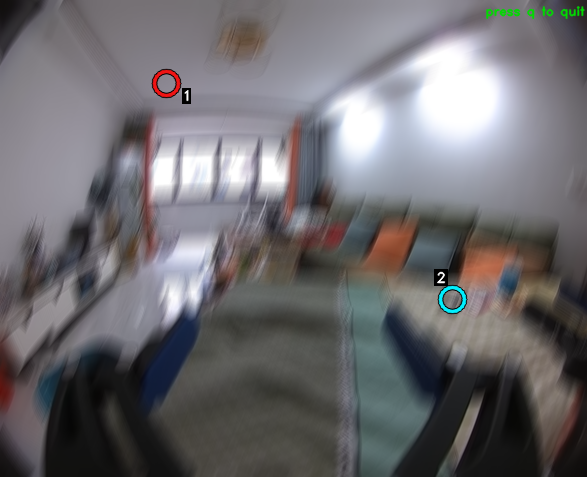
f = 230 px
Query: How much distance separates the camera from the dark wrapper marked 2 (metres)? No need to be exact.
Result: Estimated at 0.3 m.
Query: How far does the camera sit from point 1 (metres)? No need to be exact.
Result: The depth is 2.0 m.
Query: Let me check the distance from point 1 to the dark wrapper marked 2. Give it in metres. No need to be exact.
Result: About 3.1 m, straight-line.
